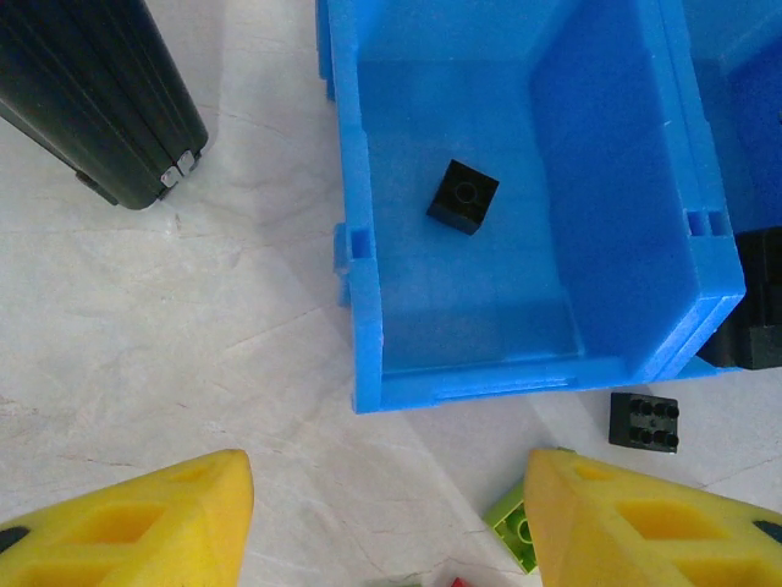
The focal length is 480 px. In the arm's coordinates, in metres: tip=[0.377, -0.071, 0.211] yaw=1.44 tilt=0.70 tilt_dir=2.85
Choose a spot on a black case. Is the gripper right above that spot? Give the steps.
Black case: pixel (93, 88)
Spot straight below the gripper: (342, 432)
Error right in the image ≈ -0.103 m
Error up in the image ≈ 0.134 m
Image right, in the arm's axes = (cos(yaw), sin(yaw)) = (cos(1.44), sin(1.44)) = (0.130, 0.991)
Image up, in the arm's axes = (-sin(yaw), cos(yaw)) = (-0.991, 0.130)
Move = error right * image right + error up * image up = -0.103 * (0.130, 0.991) + 0.134 * (-0.991, 0.130) = (-0.146, -0.085) m
Target = tip + move = (0.377, -0.071) + (-0.146, -0.085) = (0.231, -0.156) m
Length of the move = sqrt((-0.146)^2 + (-0.085)^2) = 0.169 m
Lined up (within 0.02 m)? 0.169 >= 0.02, so no
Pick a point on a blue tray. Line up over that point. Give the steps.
Blue tray: pixel (599, 274)
Spot straight below the gripper: (342, 432)
Error right in the image ≈ 0.138 m
Error up in the image ≈ 0.084 m
Image right, in the arm's axes = (cos(yaw), sin(yaw)) = (cos(1.44), sin(1.44)) = (0.130, 0.991)
Image up, in the arm's axes = (-sin(yaw), cos(yaw)) = (-0.991, 0.130)
Move = error right * image right + error up * image up = 0.138 * (0.130, 0.991) + 0.084 * (-0.991, 0.130) = (-0.065, 0.148) m
Target = tip + move = (0.377, -0.071) + (-0.065, 0.148) = (0.312, 0.077) m
Length of the move = sqrt((-0.065)^2 + 0.148^2) = 0.162 m
Lined up to begin with (within 0.02 m)? 0.162 >= 0.02, so no
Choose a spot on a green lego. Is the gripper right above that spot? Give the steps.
Green lego: pixel (506, 519)
Spot straight below the gripper: (342, 432)
Error right in the image ≈ 0.090 m
Error up in the image ≈ -0.047 m
Image right, in the arm's axes = (cos(yaw), sin(yaw)) = (cos(1.44), sin(1.44)) = (0.130, 0.991)
Image up, in the arm's axes = (-sin(yaw), cos(yaw)) = (-0.991, 0.130)
Move = error right * image right + error up * image up = 0.090 * (0.130, 0.991) + (-0.047) * (-0.991, 0.130) = (0.058, 0.083) m
Target = tip + move = (0.377, -0.071) + (0.058, 0.083) = (0.435, 0.012) m
Length of the move = sqrt(0.058^2 + 0.083^2) = 0.101 m
Lined up (within 0.02 m)? 0.101 >= 0.02, so no
